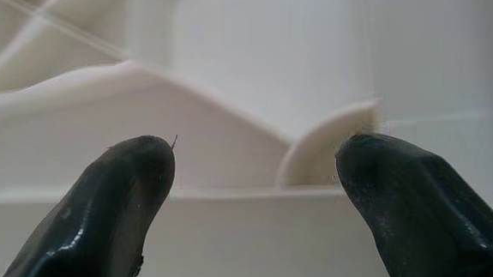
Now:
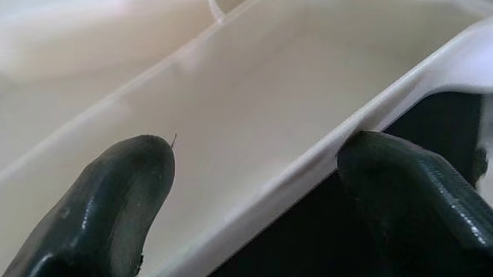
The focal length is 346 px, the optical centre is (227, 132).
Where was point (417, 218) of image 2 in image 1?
on the gripper
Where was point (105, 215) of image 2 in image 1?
on the gripper
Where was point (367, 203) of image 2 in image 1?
on the gripper
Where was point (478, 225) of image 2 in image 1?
on the gripper
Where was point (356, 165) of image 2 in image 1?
on the gripper
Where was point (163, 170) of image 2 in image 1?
on the gripper
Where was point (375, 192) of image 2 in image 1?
on the gripper
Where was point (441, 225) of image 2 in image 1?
on the gripper
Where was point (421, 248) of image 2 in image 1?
on the gripper
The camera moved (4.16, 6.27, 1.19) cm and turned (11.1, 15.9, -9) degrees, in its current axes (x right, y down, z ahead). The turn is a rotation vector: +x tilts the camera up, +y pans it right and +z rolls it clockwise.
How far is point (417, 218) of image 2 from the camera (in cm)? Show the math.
Same point in image 1: it moves with the camera, so can't triangulate
Estimated depth ~ 6.6 cm
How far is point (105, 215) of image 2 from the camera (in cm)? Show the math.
Same point in image 1: it moves with the camera, so can't triangulate
Estimated depth ~ 6.2 cm
